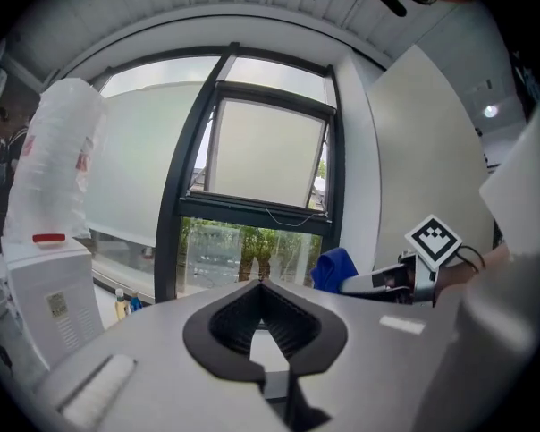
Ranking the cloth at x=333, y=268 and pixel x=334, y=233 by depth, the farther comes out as pixel x=334, y=233.
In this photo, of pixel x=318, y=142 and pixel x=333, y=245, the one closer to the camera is pixel x=333, y=245.
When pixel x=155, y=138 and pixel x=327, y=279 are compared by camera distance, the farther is pixel x=155, y=138.
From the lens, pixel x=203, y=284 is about 76.1 cm away.
